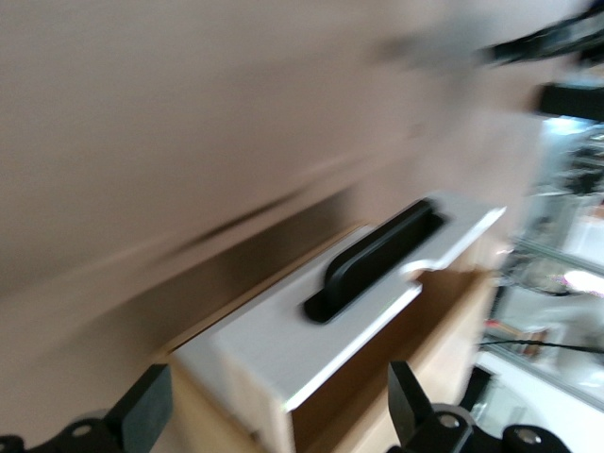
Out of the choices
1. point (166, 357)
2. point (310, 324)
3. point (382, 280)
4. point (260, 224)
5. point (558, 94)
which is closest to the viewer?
point (310, 324)

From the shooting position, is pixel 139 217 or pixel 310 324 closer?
pixel 310 324

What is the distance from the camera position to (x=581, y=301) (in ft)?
2.919

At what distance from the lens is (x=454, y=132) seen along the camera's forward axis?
28.67 inches

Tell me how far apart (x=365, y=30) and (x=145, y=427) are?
0.453 metres

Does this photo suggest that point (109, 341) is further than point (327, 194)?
No

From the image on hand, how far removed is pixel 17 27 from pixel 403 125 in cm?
48.7

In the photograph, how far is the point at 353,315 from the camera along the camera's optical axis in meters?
0.266

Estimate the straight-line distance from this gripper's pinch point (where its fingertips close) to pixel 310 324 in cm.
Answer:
9.9

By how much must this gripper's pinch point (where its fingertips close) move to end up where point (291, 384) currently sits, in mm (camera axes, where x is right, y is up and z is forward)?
(2, -30, 55)

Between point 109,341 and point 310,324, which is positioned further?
point 109,341

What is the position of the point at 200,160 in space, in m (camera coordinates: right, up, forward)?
(-0.095, 0.063, 0.331)

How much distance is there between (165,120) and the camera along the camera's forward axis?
295 mm

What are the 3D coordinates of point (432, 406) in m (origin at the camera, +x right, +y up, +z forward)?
(0.041, -0.056, 0.116)

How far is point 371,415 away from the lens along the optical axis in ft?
0.974

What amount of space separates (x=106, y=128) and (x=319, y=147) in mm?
244

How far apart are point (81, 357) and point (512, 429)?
330 millimetres

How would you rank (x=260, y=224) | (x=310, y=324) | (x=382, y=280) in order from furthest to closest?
(x=260, y=224) > (x=382, y=280) > (x=310, y=324)

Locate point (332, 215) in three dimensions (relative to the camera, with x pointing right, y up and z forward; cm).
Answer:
(3.9, 2.1, 51.5)

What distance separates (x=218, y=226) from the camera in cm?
37.2

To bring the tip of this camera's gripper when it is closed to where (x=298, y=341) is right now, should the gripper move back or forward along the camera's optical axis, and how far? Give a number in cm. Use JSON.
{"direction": "forward", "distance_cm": 8.5}

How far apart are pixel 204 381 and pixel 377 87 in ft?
1.352

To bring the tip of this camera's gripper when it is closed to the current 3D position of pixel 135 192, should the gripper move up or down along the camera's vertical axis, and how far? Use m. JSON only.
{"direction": "up", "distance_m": 0.094}

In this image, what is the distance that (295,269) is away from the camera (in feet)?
1.544

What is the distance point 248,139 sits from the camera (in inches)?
14.26

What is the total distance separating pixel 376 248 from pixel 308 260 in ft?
0.649

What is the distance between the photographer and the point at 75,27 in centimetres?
23.2
